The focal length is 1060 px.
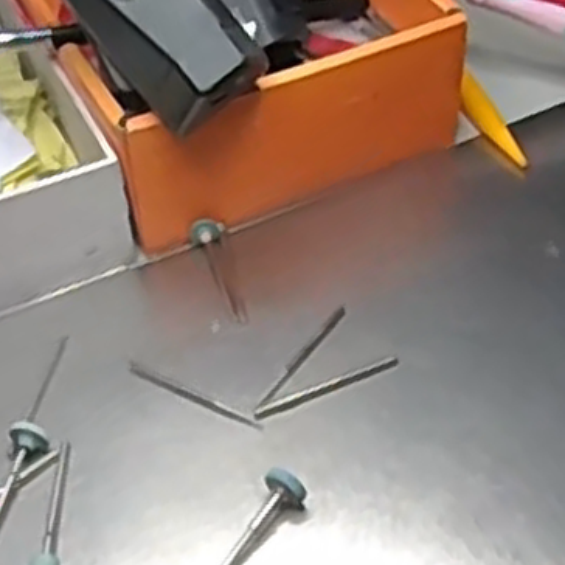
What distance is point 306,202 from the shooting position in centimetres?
35.6

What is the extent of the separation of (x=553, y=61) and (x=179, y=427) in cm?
21.4

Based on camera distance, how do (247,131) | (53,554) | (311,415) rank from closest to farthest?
(53,554), (311,415), (247,131)

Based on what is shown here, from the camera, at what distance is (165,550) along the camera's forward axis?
10.12 inches

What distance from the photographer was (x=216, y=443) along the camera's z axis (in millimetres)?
278

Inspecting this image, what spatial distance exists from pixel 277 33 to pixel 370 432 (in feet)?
0.417

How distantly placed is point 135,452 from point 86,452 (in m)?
0.013

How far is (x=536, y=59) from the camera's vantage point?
1.325 feet

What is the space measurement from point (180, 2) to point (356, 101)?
0.074 m

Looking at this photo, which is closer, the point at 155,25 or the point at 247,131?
the point at 155,25

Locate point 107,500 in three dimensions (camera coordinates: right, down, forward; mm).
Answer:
(-44, 55, 267)

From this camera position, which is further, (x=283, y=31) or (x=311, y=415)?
(x=283, y=31)

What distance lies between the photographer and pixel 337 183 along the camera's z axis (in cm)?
35.7

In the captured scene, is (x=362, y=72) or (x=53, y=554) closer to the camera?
(x=53, y=554)

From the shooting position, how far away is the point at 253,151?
1.056 ft

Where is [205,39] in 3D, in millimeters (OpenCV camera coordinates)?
(-20, -63, 276)

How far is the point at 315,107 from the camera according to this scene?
326 millimetres

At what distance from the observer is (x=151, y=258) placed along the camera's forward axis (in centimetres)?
33.6

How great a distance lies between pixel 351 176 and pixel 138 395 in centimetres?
11.1

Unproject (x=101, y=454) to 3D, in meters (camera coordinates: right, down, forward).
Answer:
(-0.047, 0.045, 0.277)

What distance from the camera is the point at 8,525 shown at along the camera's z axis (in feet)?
0.860

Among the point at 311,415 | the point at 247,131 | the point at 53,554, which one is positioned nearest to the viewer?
the point at 53,554
